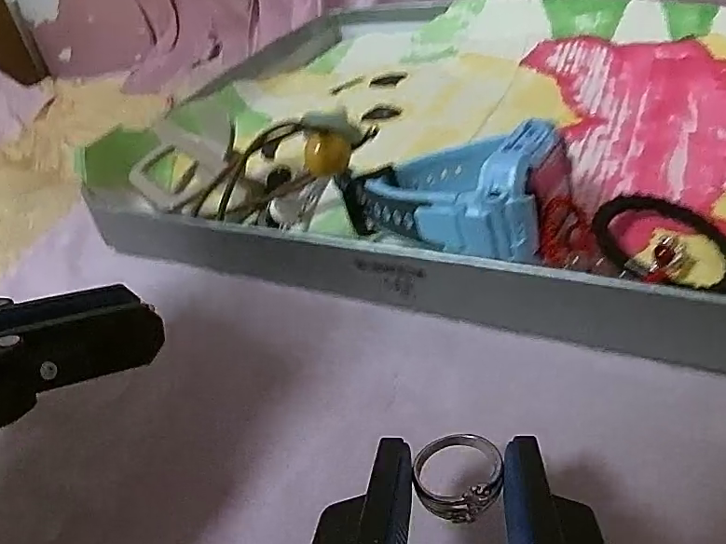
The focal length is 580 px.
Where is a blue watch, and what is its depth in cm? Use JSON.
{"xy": [478, 200], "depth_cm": 16.9}
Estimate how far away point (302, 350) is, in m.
0.186
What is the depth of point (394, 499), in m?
0.095
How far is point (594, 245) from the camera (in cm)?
18.4
